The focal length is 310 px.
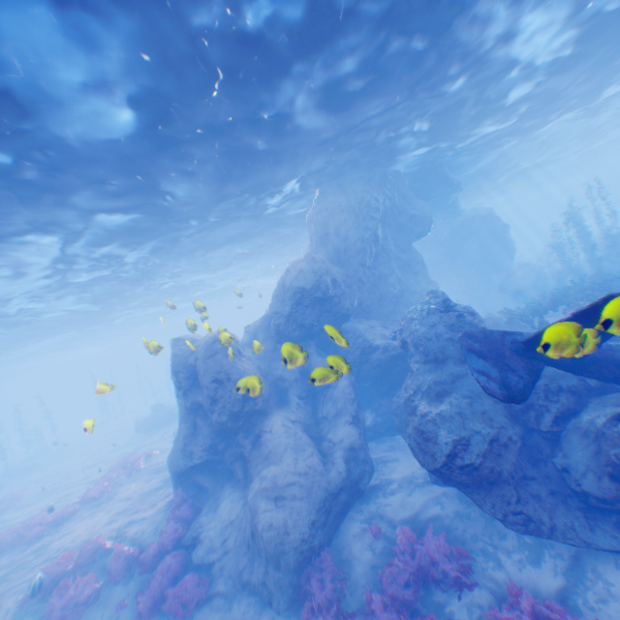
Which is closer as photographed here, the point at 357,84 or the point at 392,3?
the point at 392,3

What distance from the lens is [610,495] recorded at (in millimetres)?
6988

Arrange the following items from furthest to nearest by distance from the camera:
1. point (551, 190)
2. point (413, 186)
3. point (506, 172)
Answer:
point (551, 190)
point (506, 172)
point (413, 186)

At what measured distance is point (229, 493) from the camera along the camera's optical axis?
11.5 m

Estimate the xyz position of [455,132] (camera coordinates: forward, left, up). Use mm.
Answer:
(17484, -8223, 10026)

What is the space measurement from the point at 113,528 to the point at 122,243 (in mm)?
13448

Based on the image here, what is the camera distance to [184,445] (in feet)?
42.0

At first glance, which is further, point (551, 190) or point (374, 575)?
point (551, 190)

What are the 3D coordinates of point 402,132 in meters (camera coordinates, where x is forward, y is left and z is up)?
(15.22, -4.54, 8.73)

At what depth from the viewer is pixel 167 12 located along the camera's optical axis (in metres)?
6.35

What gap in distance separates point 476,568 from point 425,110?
1687cm

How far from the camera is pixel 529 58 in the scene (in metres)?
12.7

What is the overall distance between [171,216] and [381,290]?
11.7 meters

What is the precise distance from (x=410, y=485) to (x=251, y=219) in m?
16.6

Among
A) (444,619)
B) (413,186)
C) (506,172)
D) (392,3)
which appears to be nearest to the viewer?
(444,619)

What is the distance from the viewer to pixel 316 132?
12.6 meters

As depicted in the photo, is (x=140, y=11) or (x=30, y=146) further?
(x=30, y=146)

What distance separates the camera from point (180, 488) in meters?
12.8

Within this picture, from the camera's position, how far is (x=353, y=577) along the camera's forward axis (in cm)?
885

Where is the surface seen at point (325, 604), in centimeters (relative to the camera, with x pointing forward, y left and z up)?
(841, -43, -801)

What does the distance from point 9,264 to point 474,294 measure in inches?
1388

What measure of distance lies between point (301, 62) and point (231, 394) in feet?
35.3

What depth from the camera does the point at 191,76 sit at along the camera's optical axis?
8.02 meters
